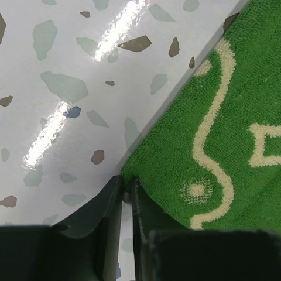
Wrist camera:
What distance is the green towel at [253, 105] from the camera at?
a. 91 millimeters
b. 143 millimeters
b.
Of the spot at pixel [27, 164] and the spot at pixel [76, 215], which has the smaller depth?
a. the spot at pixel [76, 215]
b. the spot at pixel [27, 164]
a.
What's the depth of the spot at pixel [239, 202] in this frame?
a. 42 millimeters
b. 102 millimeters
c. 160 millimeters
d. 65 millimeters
c.
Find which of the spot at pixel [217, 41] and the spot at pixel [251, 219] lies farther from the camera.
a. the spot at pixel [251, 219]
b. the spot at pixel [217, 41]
a.
